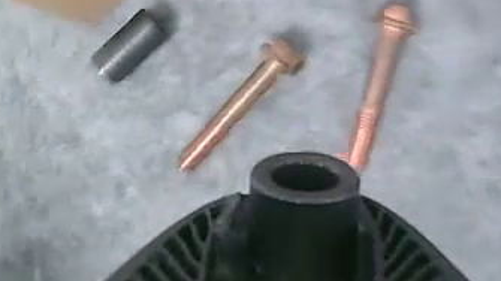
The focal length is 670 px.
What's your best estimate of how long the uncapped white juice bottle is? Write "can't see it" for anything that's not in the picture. can't see it
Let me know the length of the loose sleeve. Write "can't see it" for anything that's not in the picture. 39mm.
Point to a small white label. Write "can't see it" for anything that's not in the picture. can't see it
